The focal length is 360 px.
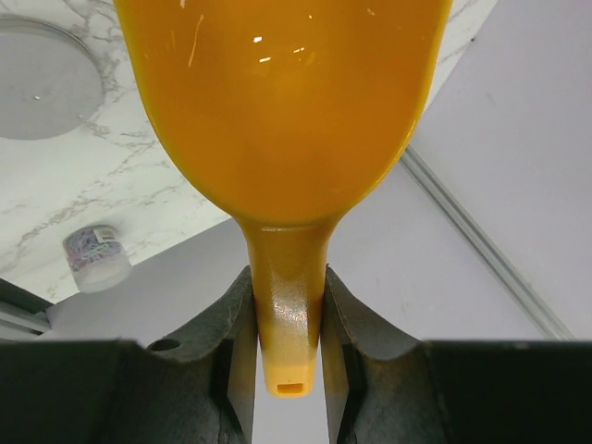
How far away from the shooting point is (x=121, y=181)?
370 millimetres

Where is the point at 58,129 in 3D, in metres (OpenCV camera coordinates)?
(-0.174, -0.069, 0.264)

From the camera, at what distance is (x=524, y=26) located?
487 mm

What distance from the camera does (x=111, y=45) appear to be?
0.247m

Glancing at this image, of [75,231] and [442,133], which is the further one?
[442,133]

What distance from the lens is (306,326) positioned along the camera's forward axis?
0.117 metres

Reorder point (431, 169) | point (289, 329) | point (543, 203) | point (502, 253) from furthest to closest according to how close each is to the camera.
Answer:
1. point (431, 169)
2. point (502, 253)
3. point (543, 203)
4. point (289, 329)

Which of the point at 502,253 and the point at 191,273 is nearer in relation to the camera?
the point at 191,273

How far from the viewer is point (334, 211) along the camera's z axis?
8.9cm

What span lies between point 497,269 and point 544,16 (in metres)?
0.426

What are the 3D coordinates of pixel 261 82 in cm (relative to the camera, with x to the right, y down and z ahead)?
(-0.7, -2.9, 7.5)

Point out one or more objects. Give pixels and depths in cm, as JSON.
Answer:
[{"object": "yellow-orange scoop", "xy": [278, 111], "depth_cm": 7.8}]

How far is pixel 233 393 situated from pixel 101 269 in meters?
0.381

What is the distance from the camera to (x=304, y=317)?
4.52 inches

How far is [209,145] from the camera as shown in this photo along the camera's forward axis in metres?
0.081

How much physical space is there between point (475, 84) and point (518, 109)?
81mm

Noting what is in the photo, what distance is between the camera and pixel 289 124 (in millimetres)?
79

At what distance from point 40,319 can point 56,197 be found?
0.301 meters
